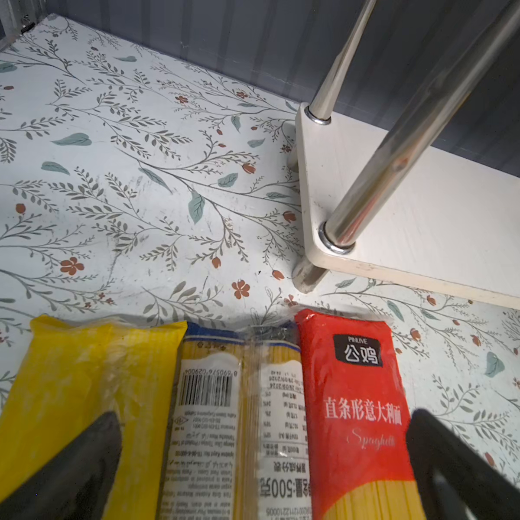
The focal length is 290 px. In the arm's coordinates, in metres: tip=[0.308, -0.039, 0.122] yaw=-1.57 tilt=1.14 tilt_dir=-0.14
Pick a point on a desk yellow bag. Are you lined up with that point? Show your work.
Desk yellow bag: at (90, 368)
Spot straight below the gripper: (216, 460)
Gap right in the image ≈ -0.075 m
Gap up in the image ≈ 0.039 m
Image right, in the arm's axes = (cos(yaw), sin(yaw)) = (cos(-1.57), sin(-1.57)) = (0.001, -1.000)
Image up, in the arm's axes = (-sin(yaw), cos(yaw)) = (1.000, 0.001)
Move = gap right * image right + gap up * image up = -0.075 * (0.001, -1.000) + 0.039 * (1.000, 0.001) = (0.039, 0.075) m
New position = tip + move = (0.308, -0.039) + (0.039, 0.075) = (0.347, 0.036) m
Distance to move = sqrt(0.039^2 + 0.075^2) = 0.085 m
Lined up (within 0.02 m)? 0.085 >= 0.02, so no
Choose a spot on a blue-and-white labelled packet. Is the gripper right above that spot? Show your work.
Blue-and-white labelled packet: at (234, 405)
Spot straight below the gripper: (216, 460)
Gap right in the image ≈ 0.009 m
Gap up in the image ≈ 0.027 m
Image right, in the arm's axes = (cos(yaw), sin(yaw)) = (cos(-1.57), sin(-1.57)) = (0.001, -1.000)
Image up, in the arm's axes = (-sin(yaw), cos(yaw)) = (1.000, 0.001)
Move = gap right * image right + gap up * image up = 0.009 * (0.001, -1.000) + 0.027 * (1.000, 0.001) = (0.027, -0.009) m
New position = tip + move = (0.308, -0.039) + (0.027, -0.009) = (0.335, -0.048) m
Distance to move = sqrt(0.027^2 + (-0.009)^2) = 0.028 m
Lined up (within 0.02 m)? 0.028 >= 0.02, so no
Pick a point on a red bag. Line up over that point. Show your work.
Red bag: at (347, 382)
Spot straight below the gripper: (216, 460)
Gap right in the image ≈ 0.086 m
Gap up in the image ≈ 0.043 m
Image right, in the arm's axes = (cos(yaw), sin(yaw)) = (cos(-1.57), sin(-1.57)) = (0.001, -1.000)
Image up, in the arm's axes = (-sin(yaw), cos(yaw)) = (1.000, 0.001)
Move = gap right * image right + gap up * image up = 0.086 * (0.001, -1.000) + 0.043 * (1.000, 0.001) = (0.043, -0.086) m
New position = tip + move = (0.308, -0.039) + (0.043, -0.086) = (0.351, -0.125) m
Distance to move = sqrt(0.043^2 + (-0.086)^2) = 0.096 m
Lined up before the move (within 0.02 m)? 0.096 >= 0.02, so no
